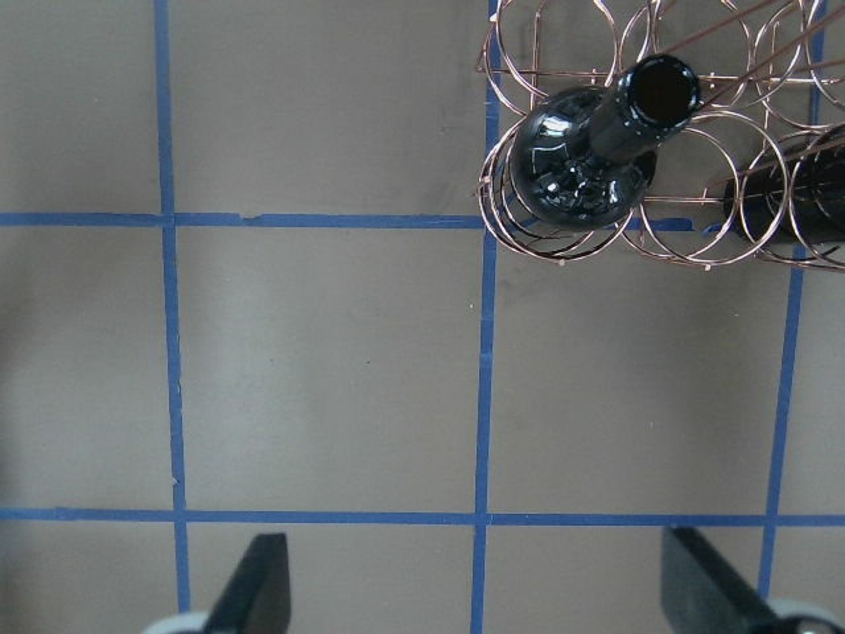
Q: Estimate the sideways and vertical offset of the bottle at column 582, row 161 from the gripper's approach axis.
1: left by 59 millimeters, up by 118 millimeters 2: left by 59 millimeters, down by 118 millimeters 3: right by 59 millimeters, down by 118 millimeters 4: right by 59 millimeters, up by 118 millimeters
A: 4
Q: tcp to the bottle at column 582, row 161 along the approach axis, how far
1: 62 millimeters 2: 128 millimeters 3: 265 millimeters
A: 2
